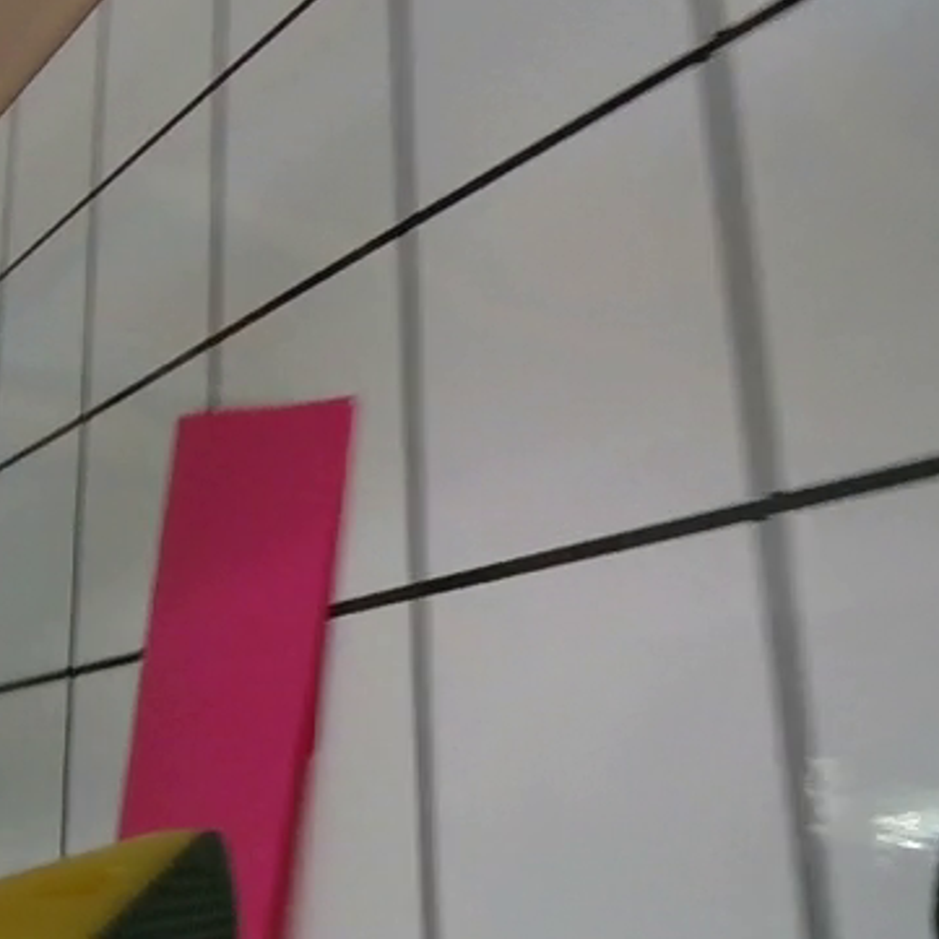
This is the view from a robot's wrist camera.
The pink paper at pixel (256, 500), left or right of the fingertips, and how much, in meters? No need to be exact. Roughly 0.10 meters to the left for the pink paper at pixel (256, 500).
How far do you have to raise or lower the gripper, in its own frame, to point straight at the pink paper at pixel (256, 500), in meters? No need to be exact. The gripper's vertical error to the pink paper at pixel (256, 500), expressed in its own frame, is 0.07 meters down.
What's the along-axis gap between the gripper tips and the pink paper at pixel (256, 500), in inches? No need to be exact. It's 8 inches.
